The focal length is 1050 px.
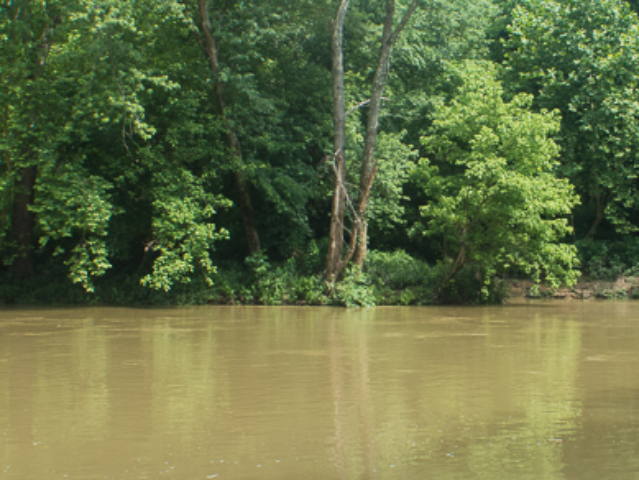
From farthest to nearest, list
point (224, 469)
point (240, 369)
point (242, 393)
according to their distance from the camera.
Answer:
point (240, 369), point (242, 393), point (224, 469)

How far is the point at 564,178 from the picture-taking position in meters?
28.0

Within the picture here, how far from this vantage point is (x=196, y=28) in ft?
89.9

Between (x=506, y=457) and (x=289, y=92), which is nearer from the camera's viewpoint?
(x=506, y=457)

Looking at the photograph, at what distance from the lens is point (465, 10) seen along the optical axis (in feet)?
96.2

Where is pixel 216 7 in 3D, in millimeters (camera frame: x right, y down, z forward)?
(-2736, -6206, 27837)

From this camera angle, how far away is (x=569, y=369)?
42.8 ft

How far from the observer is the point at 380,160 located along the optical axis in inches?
1060

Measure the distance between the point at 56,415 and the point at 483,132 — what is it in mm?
16757

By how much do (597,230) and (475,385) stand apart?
20.9 metres

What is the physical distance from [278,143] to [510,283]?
702 cm

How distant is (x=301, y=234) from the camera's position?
89.9 ft

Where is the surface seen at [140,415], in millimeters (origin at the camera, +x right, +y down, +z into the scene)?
(-1617, 1584, 9887)

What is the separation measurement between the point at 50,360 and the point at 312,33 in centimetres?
1533

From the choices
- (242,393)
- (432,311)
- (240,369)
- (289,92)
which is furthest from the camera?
(289,92)

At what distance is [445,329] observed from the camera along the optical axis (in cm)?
1896

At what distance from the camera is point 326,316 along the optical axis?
73.3ft

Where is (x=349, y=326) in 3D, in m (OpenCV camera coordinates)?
(0.58, 1.59, 19.73)

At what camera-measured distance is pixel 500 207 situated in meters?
24.5

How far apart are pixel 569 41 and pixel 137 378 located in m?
20.3

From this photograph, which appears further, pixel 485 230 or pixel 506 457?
pixel 485 230

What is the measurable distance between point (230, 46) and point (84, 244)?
248 inches

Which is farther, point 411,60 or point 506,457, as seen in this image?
point 411,60
